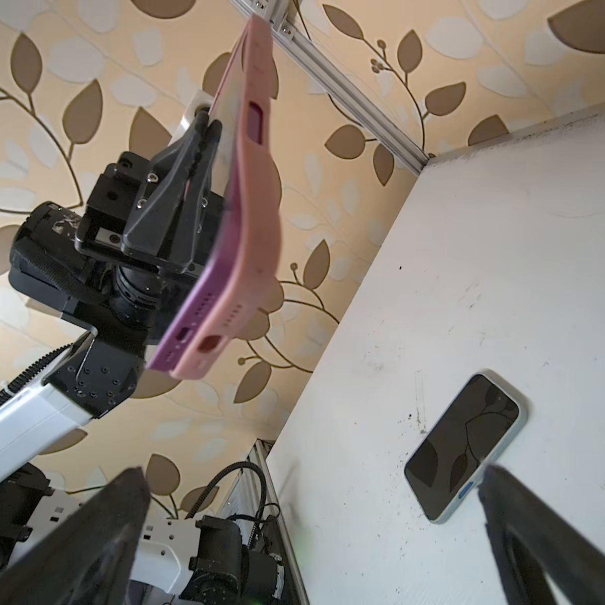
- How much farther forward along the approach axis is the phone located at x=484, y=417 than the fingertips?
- 20.3cm
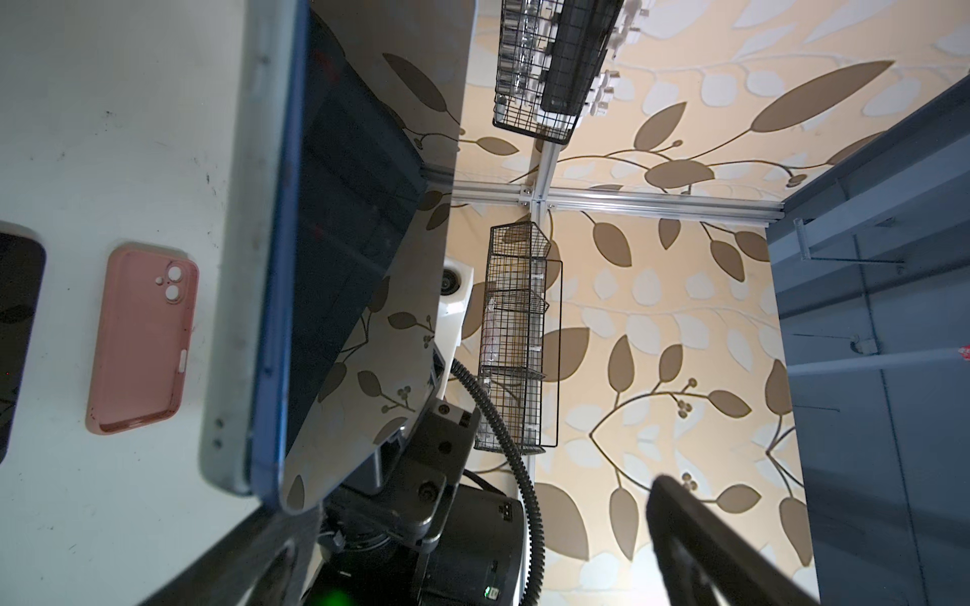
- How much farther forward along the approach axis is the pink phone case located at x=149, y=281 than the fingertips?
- 22.9cm
